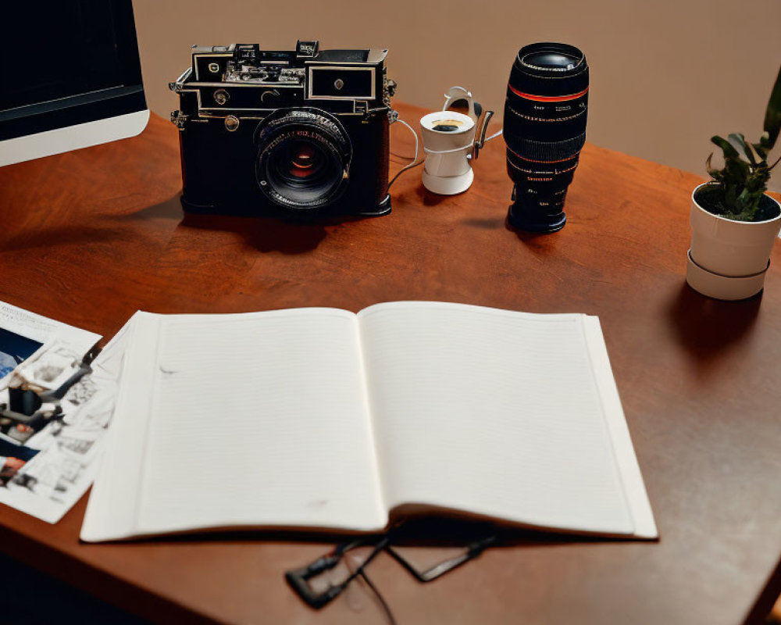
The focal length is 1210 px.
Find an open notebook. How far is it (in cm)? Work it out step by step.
Pixel: (366, 423)
Opposite edges: (112, 426), (624, 423)
Size in pixels = √((624 - 112)² + (426 - 423)²) = 512 px
Actual size ≈ 36.6 cm
Depth = focal length · actual size / size in pixels = 1210 · 36.6 / 512 = 86.5 cm
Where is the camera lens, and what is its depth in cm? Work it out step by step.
Pixel: (544, 132)
Opposite edges: (535, 230), (552, 43)
Size in pixels = √((552 - 535)² + (230 - 43)²) = 188 px
Actual size ≈ 16.2 cm
Depth = focal length · actual size / size in pixels = 1210 · 16.2 / 188 = 104.3 cm
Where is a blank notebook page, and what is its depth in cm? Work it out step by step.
Pixel: (492, 415)
Opposite edges: (358, 316), (633, 525)
Size in pixels = √((633 - 358)² + (525 - 316)²) = 345 px
Actual size ≈ 24.8 cm
Depth = focal length · actual size / size in pixels = 1210 · 24.8 / 345 = 87.0 cm
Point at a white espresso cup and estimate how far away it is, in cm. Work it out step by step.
Pixel: (447, 151)
Opposite edges: (447, 111), (447, 194)
Size in pixels = 194 - 111 = 83 px
Actual size ≈ 7.9 cm
Depth = focal length · actual size / size in pixels = 1210 · 7.9 / 83 = 115.2 cm
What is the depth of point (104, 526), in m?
0.811
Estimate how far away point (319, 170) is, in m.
1.089
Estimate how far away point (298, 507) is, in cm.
81.0
